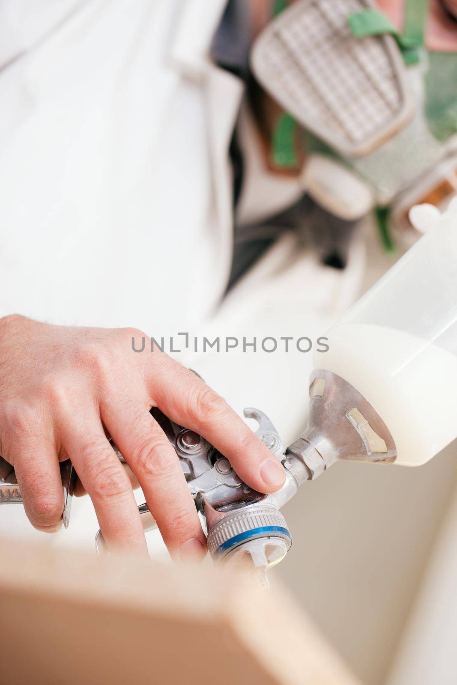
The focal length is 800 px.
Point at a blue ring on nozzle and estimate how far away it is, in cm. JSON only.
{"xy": [251, 535], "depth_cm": 34.4}
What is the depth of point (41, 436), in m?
0.371
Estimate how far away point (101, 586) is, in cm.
24.0
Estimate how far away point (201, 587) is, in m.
0.238
